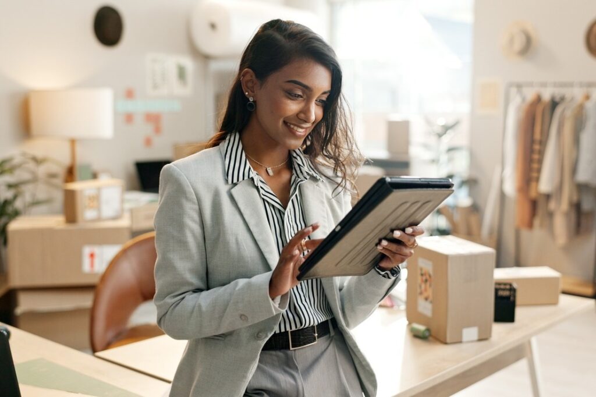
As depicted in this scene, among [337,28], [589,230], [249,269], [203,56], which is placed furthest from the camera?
[337,28]

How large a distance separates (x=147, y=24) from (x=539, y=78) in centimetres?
358

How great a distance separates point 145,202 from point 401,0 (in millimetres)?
4033

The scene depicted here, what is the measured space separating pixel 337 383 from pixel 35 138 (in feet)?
14.5

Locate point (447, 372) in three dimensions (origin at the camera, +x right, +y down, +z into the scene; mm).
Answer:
(430, 500, 1986)

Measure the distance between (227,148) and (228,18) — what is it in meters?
4.83

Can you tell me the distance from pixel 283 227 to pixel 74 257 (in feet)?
10.1

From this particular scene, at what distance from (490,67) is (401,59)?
1.43 m

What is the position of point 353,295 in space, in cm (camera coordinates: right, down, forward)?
(14, 24, 172)

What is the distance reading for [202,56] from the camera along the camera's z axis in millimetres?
6902

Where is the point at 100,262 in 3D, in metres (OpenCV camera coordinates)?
(-1.26, 0.41, 4.42)

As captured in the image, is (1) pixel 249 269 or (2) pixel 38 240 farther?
(2) pixel 38 240

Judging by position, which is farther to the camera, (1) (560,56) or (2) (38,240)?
(1) (560,56)

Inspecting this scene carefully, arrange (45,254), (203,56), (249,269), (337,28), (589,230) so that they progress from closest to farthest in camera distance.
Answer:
(249,269) < (45,254) < (589,230) < (203,56) < (337,28)

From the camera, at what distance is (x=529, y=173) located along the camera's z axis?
5.88 meters

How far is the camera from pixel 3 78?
17.1 feet

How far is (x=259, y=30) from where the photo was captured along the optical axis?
163cm

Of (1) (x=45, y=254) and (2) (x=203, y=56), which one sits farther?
(2) (x=203, y=56)

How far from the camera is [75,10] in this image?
5.69 meters

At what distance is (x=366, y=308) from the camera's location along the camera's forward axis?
1.71 m

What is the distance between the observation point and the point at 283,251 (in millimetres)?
1389

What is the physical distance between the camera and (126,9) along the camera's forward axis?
6109 mm

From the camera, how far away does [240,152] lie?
1646mm
